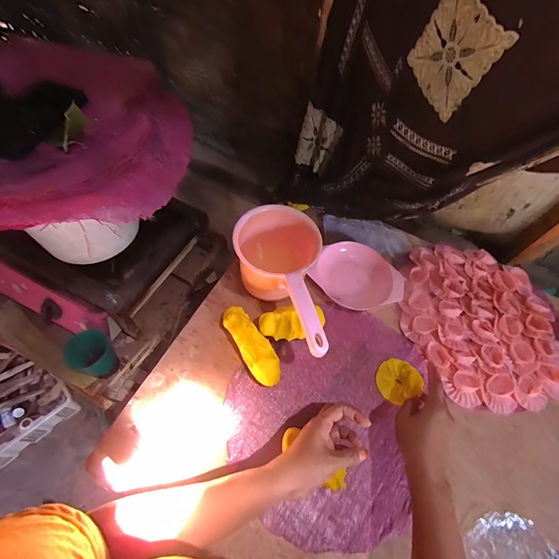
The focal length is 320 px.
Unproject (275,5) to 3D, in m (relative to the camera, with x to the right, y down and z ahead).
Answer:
(-0.007, -0.553, 0.630)

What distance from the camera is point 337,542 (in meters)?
0.42

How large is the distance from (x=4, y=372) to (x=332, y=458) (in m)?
1.38

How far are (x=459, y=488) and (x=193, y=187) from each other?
96.9 centimetres

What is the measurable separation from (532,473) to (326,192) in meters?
0.62

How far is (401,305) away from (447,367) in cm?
12.9

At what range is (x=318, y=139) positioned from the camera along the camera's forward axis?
657 millimetres

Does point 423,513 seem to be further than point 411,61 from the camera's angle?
No

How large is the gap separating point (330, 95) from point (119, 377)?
736 mm

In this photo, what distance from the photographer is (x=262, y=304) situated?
1.893 feet

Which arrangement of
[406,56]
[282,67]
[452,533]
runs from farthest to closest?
[282,67], [406,56], [452,533]

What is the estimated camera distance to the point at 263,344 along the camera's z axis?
1.615 feet

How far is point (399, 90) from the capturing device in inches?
20.06

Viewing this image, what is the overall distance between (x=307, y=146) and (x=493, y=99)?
1.093ft

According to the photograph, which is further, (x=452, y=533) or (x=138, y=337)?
(x=138, y=337)

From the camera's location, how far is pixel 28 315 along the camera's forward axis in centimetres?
75.2

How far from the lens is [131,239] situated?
2.294 ft

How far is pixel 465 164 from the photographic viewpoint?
54.3 cm

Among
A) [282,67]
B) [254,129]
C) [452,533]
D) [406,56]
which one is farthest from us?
[254,129]

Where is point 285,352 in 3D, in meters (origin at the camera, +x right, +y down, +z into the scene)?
(0.011, 0.124, 0.539)

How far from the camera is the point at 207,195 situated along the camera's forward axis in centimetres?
97.7

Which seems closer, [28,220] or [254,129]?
[28,220]

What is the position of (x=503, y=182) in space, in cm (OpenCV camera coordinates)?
(47.3, -20.5, 65.3)
